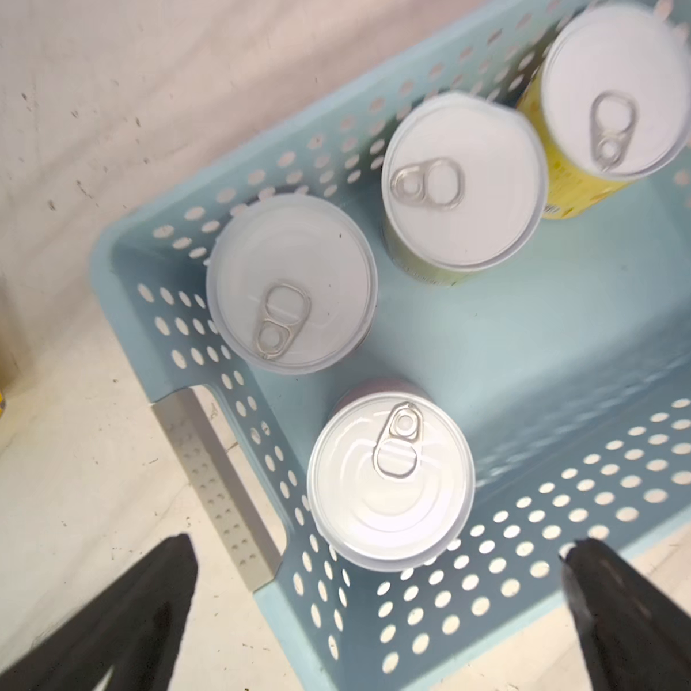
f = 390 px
How far are the pincers' tips from the basket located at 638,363?

21.8cm

How far are the pincers' tips from the yellow can located at 611,102?

20.5cm

